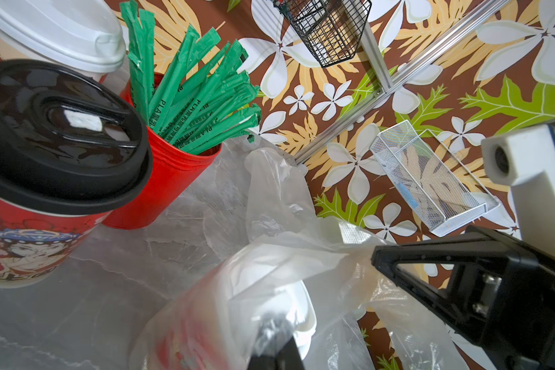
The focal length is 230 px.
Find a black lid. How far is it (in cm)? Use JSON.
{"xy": [37, 121], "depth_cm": 10.7}
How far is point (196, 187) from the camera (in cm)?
42.2
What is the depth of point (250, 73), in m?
0.594
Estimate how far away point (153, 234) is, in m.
0.317
